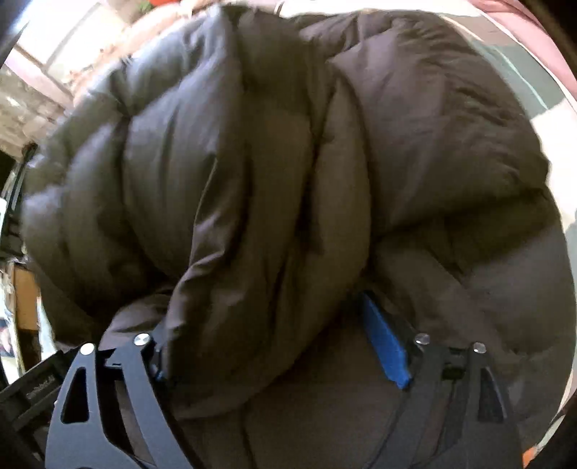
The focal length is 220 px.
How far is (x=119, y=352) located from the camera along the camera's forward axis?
0.184ft

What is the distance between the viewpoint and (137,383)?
1.75 inches

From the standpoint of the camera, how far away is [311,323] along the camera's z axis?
0.09 metres

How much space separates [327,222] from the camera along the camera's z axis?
0.289 feet

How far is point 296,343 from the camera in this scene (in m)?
0.09

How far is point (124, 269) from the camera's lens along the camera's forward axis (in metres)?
0.13

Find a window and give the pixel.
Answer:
[54,47]
